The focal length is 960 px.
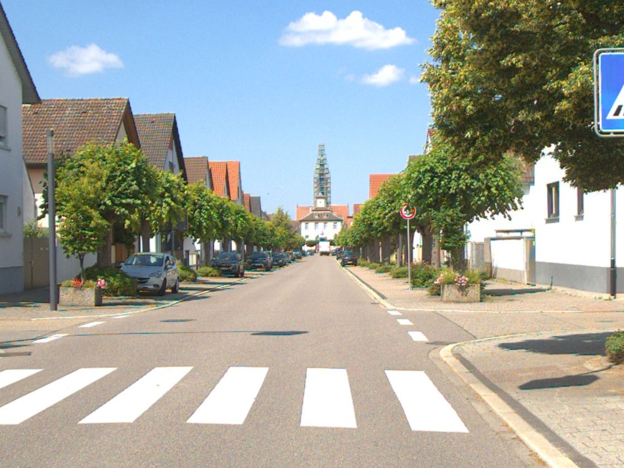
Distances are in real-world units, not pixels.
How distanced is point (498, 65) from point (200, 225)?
3713cm

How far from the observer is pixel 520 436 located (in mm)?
8152

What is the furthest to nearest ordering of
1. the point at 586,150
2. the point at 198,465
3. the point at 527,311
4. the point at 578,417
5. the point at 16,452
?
the point at 527,311, the point at 586,150, the point at 578,417, the point at 16,452, the point at 198,465

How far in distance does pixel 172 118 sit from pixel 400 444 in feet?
195

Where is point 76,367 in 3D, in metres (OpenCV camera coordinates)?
(-3.20, 1.72, 13.15)

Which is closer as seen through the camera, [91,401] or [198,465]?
[198,465]

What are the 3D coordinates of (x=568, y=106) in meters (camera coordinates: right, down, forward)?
(2.86, -1.36, 10.65)

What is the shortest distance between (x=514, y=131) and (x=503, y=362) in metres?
2.99

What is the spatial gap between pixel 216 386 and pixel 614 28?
645 cm

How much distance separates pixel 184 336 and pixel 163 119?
49.9m

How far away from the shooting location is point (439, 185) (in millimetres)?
28717

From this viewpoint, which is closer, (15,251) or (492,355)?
(492,355)

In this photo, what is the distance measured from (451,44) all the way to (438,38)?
218 mm

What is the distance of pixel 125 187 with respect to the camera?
30570 millimetres

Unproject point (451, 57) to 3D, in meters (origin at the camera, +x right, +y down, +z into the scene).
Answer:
(1.85, -2.22, 12.69)

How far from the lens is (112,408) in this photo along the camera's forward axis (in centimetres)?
954

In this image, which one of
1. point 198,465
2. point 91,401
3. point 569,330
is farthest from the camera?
point 569,330

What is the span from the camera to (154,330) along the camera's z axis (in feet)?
62.0

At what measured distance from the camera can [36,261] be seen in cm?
3570

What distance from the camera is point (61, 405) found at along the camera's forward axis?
9.69m

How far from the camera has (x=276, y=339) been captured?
1642 cm

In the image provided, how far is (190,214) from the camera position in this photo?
47.4 meters

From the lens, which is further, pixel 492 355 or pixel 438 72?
pixel 492 355
